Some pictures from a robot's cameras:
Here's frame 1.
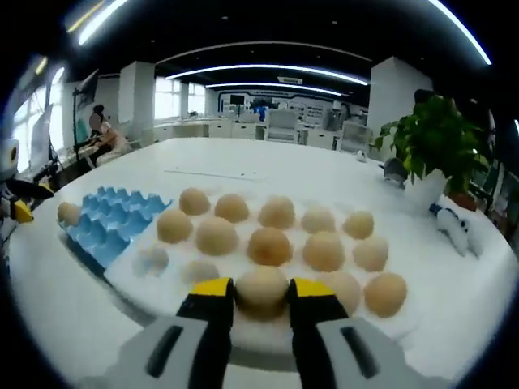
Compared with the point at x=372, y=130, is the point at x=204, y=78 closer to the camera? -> No.
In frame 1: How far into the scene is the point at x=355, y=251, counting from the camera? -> Roughly 5.6 inches from the viewpoint.
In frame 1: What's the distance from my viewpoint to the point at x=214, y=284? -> It's 3.6 inches away.
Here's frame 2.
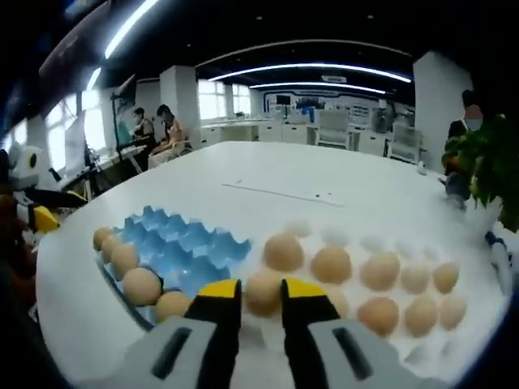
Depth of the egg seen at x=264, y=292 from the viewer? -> The egg seen at x=264, y=292 sits about 4.8 inches away.
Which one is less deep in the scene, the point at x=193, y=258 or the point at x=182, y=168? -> The point at x=193, y=258 is closer.
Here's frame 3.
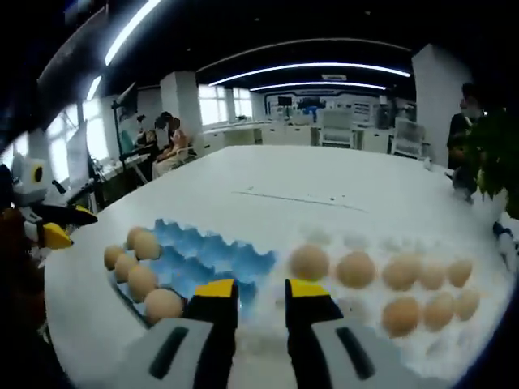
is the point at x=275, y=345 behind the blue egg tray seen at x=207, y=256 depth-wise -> No.
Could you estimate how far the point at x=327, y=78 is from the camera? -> 176.9 inches, roughly.
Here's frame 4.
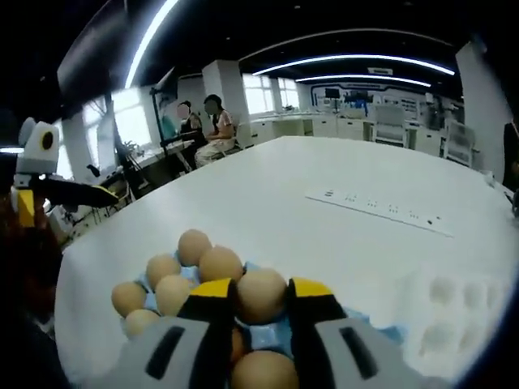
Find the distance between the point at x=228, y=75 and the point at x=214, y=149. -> That's roughly 106.2 inches.
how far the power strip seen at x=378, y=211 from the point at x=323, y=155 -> Around 13.5 inches.
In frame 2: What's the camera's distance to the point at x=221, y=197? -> Estimated at 14.3 inches.
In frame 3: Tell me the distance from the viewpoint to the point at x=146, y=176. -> I'd estimate 72.4 inches.
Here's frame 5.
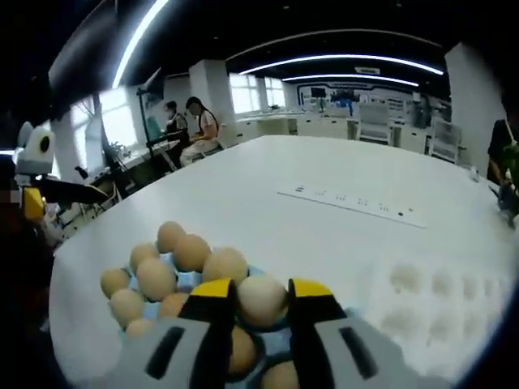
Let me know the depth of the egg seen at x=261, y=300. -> Maybe 3.6 inches.
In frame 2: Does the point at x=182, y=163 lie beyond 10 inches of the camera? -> Yes.
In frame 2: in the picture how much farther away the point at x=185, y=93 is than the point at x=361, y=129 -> Close to 41.0 inches.
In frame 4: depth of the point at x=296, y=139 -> Depth: 32.0 inches.
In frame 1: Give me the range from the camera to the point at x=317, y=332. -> I'd say 1.9 inches.
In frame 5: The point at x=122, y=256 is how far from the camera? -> I'd say 8.1 inches.
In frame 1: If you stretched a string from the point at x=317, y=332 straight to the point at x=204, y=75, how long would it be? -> They're about 269.8 inches apart.
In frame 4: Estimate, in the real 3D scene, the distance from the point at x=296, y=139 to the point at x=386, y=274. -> Roughly 30.8 inches in a straight line.
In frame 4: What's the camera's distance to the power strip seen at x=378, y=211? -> The depth is 8.9 inches.
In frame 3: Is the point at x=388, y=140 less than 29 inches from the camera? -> No.
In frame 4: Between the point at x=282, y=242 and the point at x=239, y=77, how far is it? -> Roughly 182.2 inches in a straight line.
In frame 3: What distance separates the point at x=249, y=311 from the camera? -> The camera is 4.9 inches from the point at x=249, y=311.
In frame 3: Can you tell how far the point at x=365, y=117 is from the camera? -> Depth: 190.2 inches.
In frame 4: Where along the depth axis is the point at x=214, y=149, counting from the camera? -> Roughly 79.4 inches from the viewpoint.
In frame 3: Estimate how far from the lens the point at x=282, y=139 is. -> It's roughly 96.4 inches from the lens.
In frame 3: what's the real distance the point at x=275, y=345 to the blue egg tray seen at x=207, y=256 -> Straight line: 5.5 inches.
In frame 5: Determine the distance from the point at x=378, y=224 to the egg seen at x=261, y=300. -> Approximately 8.2 inches.
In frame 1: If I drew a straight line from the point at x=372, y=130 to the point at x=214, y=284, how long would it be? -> Roughly 112.4 inches in a straight line.
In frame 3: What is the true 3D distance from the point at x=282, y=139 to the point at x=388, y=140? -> Around 62.9 inches.
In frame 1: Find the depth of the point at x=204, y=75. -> That's 183.8 inches.
